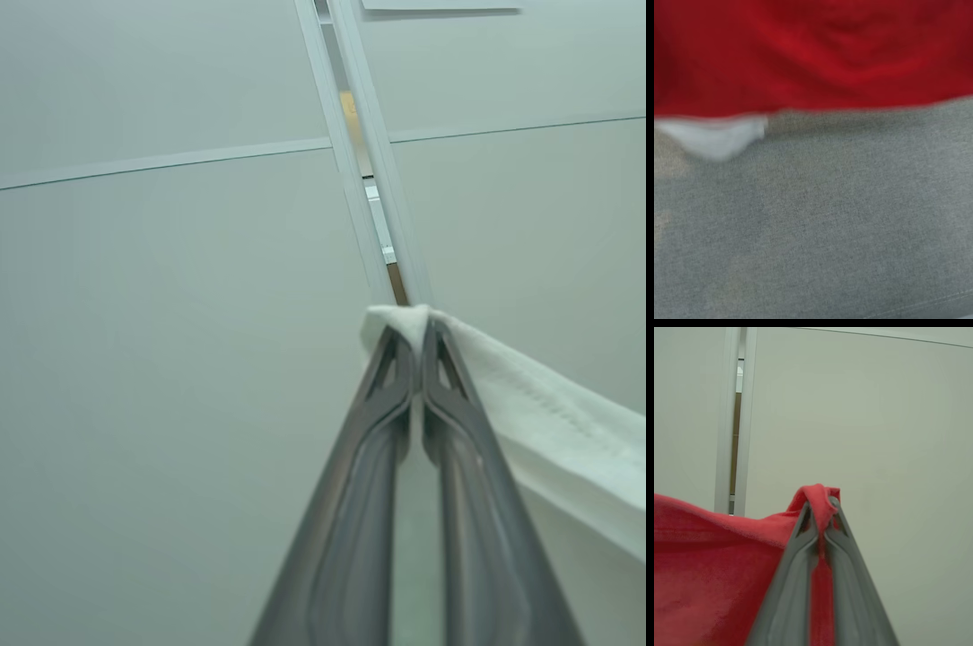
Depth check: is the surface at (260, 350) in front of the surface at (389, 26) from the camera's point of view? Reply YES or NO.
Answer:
YES.
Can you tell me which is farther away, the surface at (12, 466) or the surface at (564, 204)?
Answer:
The surface at (564, 204).
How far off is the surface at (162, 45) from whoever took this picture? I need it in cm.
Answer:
64.6 centimeters.
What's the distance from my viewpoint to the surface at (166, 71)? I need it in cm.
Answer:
63.9 centimeters.
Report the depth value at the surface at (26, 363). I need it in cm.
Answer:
55.7 centimeters.
